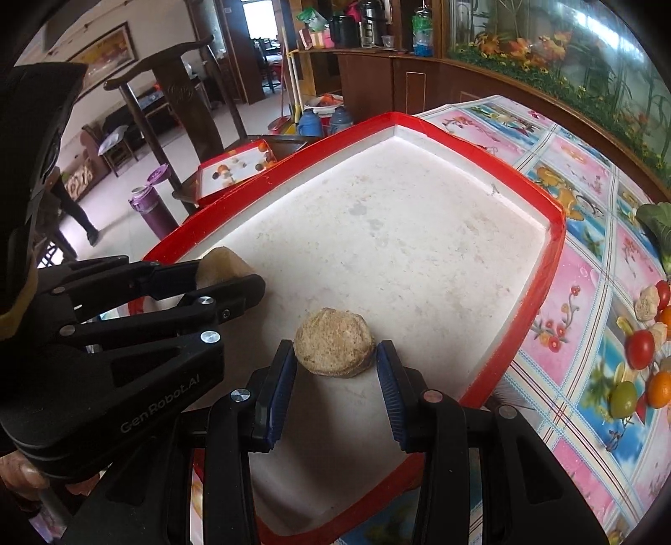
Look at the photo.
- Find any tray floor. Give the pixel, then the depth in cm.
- <399, 235>, 17.2 cm
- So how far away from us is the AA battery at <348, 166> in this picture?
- no AA battery in view
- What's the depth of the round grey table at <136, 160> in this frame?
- not visible
